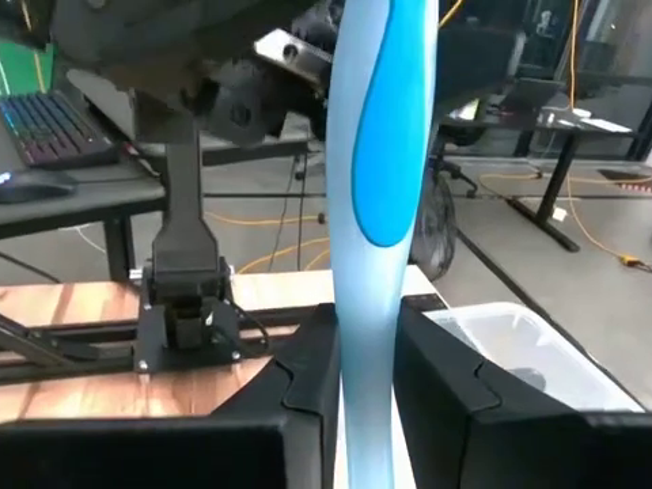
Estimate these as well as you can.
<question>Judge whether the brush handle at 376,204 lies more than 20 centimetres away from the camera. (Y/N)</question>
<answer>N</answer>
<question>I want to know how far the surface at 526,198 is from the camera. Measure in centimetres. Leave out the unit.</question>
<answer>340.4</answer>
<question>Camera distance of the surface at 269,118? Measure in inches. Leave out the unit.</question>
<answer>6.9</answer>
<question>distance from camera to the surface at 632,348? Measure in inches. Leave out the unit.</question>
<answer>79.8</answer>
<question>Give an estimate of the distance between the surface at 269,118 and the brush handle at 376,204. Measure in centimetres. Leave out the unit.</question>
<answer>10.2</answer>
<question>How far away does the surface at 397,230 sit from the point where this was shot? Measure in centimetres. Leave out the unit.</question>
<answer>9.1</answer>
